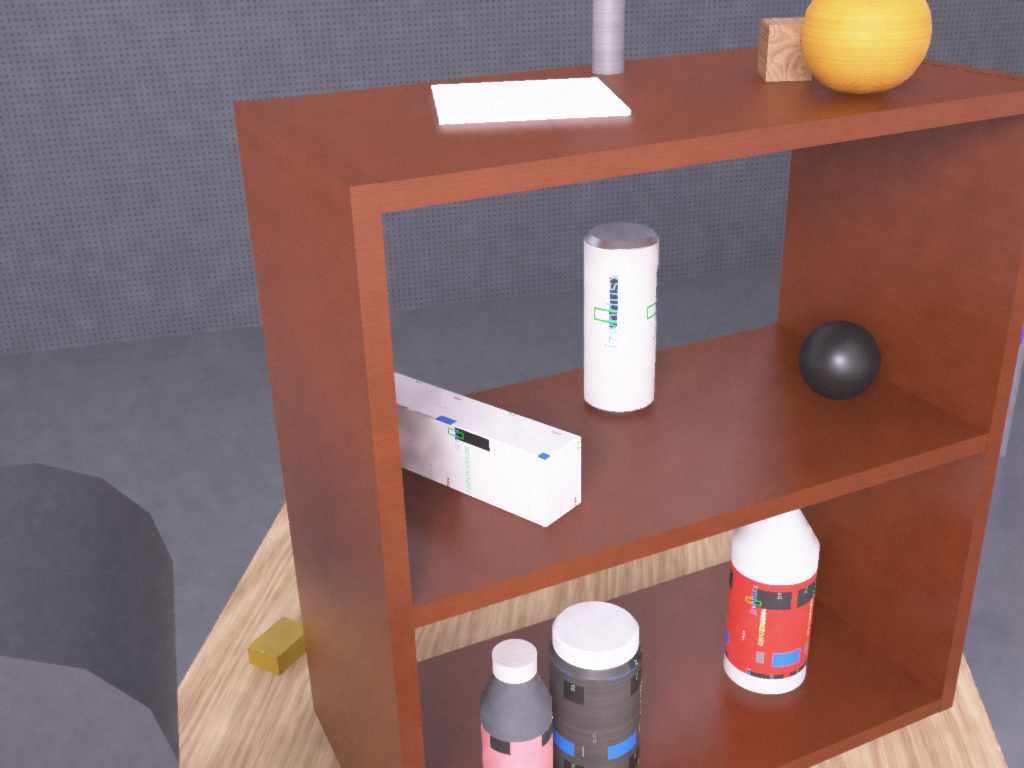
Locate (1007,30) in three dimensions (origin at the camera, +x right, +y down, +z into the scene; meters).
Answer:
(1.763, -1.258, 3.897)

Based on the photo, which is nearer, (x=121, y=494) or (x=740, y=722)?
(x=121, y=494)

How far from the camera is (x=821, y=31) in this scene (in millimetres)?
635

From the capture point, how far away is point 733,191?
3895mm

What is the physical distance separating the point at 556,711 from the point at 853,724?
249mm

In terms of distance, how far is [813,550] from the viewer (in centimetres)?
84.2

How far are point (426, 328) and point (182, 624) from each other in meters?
1.600

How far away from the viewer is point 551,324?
362.3 centimetres

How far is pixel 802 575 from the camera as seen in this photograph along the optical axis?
840 millimetres

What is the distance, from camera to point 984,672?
6.647 ft

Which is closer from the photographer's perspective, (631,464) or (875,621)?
(631,464)

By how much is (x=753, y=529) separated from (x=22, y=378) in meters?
3.012

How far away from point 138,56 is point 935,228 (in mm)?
2966

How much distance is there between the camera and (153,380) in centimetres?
330.3

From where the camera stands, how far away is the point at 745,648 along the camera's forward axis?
876 millimetres

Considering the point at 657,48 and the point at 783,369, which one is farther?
the point at 657,48

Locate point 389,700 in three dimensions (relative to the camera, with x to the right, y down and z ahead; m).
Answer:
(-0.072, 0.186, 0.642)
